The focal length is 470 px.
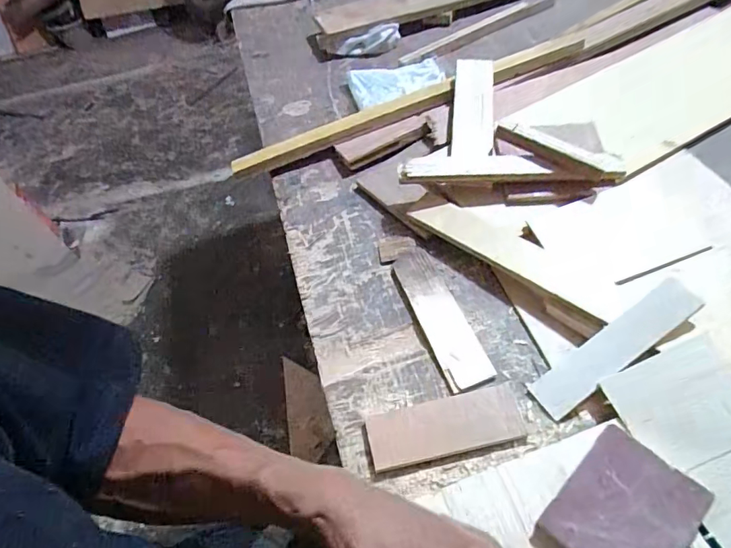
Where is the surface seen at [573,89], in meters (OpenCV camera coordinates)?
(0.295, -0.260, 0.668)

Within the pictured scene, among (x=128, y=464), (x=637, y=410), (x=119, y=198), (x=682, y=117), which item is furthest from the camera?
(x=119, y=198)

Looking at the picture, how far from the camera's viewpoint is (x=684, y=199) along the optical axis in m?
0.557

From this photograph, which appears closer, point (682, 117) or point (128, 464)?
point (128, 464)

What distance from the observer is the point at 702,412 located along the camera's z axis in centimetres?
38.0

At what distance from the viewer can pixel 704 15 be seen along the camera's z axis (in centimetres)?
76.2

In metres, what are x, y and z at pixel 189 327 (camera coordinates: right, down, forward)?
(-0.647, 0.197, 1.736)

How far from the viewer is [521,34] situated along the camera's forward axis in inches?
34.33

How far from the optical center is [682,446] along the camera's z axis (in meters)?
0.377

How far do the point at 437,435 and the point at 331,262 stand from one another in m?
0.242

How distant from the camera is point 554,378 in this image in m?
0.439

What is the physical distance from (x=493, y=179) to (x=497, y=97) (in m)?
0.177

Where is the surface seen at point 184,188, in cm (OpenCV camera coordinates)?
(-84.2, -40.0, 219.9)

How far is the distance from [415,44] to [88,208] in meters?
2.058

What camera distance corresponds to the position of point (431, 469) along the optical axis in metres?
0.415

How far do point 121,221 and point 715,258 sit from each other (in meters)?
2.268

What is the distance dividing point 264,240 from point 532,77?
1.312 metres

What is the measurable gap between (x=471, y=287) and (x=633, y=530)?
261 millimetres

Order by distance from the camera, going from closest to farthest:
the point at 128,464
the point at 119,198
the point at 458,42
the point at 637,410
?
the point at 128,464 → the point at 637,410 → the point at 458,42 → the point at 119,198

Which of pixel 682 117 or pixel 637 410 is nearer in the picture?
pixel 637 410

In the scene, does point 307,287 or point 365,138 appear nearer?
point 307,287

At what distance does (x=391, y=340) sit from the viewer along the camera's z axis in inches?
19.57

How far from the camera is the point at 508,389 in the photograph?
0.445 m
